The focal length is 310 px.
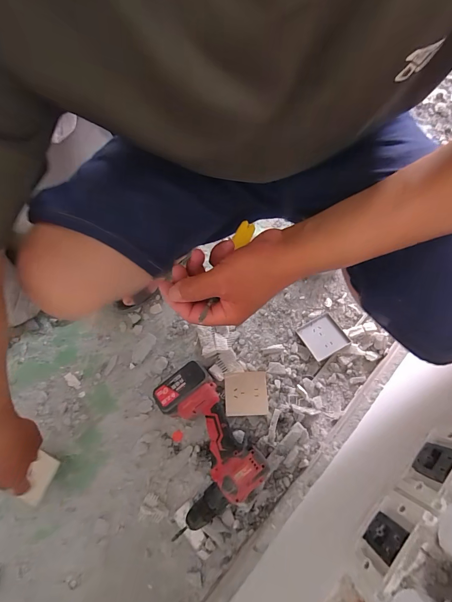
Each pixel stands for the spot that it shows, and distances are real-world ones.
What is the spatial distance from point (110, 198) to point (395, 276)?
1.036 ft

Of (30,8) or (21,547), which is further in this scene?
(21,547)

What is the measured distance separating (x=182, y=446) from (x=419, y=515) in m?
0.45

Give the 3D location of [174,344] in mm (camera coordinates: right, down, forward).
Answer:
(-116, 98, 699)

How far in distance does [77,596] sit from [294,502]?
0.43m

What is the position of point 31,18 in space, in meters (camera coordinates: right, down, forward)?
(-0.106, -0.155, 0.170)

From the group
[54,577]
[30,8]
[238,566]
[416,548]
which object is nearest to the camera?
[30,8]

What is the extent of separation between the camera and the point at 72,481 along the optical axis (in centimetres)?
61.7

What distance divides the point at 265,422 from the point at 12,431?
42.5cm

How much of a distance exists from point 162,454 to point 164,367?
17.5cm

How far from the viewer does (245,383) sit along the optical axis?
0.65 meters

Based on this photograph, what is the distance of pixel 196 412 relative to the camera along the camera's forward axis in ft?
1.94

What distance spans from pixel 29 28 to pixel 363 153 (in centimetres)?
34.8

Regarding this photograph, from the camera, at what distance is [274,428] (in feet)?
1.97

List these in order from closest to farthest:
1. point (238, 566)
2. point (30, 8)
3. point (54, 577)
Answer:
point (30, 8)
point (238, 566)
point (54, 577)

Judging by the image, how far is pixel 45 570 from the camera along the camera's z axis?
1.899 ft

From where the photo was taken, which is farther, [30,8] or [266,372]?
[266,372]

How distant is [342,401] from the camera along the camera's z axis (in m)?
0.63

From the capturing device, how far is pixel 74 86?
210 millimetres

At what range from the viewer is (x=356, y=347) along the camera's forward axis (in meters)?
0.65

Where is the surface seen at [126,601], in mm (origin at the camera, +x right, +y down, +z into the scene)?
(-178, 539, 555)

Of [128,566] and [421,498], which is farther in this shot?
[128,566]

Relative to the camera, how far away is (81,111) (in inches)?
9.25
